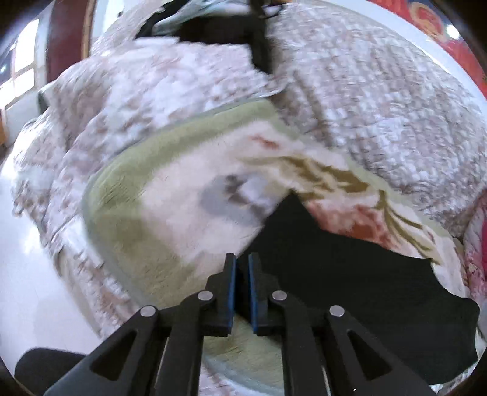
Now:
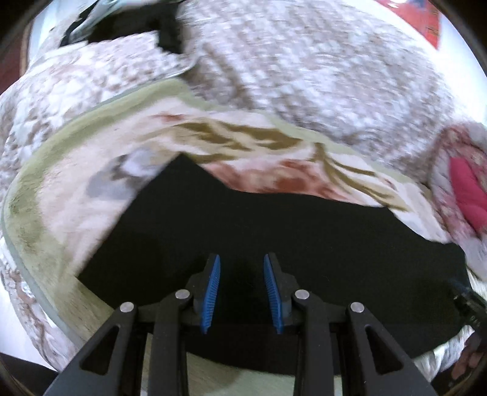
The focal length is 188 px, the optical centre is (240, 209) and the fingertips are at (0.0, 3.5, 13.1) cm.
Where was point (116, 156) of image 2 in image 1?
[225, 174]
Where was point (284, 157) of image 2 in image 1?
[357, 202]
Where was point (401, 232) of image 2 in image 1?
[431, 284]
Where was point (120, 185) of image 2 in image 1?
[244, 211]
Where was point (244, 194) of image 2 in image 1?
[333, 235]
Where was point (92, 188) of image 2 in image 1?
[208, 203]
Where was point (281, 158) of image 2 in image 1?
[355, 203]
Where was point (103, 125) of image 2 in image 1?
[208, 137]
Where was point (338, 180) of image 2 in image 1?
[393, 229]
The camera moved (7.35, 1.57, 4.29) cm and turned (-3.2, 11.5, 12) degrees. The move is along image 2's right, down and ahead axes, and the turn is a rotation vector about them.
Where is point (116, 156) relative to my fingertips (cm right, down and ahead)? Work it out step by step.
In image 1: (225, 174)
Lens distortion: too large to triangulate
Depth ≈ 18.5 cm
Right of the camera ≈ -15.1 cm
Down from the camera ≈ -6.4 cm
Offset = (right, down, depth) − fingertips = (-15.1, -6.4, 18.5) − (0.0, 3.5, 13.1) = (-15.1, -9.9, 5.4) cm
Between the fingers? no
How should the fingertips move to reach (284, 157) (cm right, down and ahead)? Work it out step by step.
In image 1: (357, 202)
Lens distortion: too large to triangulate
Depth ≈ 30.0 cm
Right of the camera ≈ 7.3 cm
Down from the camera ≈ -8.7 cm
Offset = (right, down, depth) − fingertips = (7.3, -8.7, 30.0) − (0.0, 3.5, 13.1) = (7.3, -12.2, 16.9) cm
Between the fingers? no
